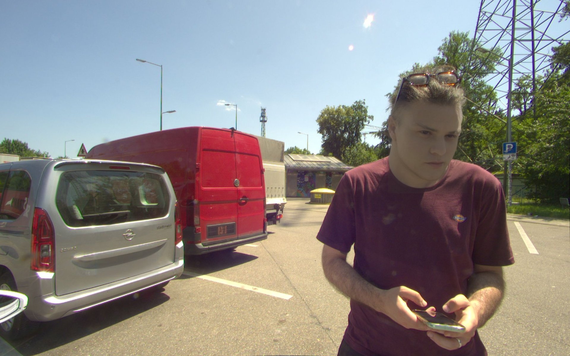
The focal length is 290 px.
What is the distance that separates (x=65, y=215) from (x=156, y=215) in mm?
996

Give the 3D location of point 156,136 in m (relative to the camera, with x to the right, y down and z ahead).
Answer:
(-2.53, -0.89, 5.69)

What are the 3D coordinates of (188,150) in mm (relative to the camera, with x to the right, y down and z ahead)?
(-1657, -541, 5017)

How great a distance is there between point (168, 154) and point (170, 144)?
0.58 ft

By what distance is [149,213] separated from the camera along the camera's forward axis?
3.63m

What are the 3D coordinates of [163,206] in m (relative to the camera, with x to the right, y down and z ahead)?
(-1.63, 0.29, 3.89)

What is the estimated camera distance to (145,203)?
4.29 metres

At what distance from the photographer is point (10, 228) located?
2.78 m

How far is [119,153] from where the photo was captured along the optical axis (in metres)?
6.51

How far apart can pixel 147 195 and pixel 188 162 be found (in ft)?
4.91

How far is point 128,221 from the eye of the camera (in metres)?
3.30

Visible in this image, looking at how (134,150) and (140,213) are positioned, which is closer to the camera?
(140,213)

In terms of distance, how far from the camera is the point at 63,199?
283cm

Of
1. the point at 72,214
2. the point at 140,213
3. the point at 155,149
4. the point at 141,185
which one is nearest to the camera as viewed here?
the point at 72,214

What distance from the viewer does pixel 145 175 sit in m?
3.65

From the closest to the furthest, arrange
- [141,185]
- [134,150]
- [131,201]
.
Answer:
1. [131,201]
2. [141,185]
3. [134,150]

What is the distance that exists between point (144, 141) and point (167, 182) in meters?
2.57

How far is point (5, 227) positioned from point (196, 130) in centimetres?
279

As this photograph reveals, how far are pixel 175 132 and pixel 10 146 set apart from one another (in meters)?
86.2

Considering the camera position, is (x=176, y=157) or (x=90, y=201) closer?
(x=90, y=201)

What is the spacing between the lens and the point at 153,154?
5653 mm

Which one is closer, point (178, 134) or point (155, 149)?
point (178, 134)

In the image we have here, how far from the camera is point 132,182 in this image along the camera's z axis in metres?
4.11
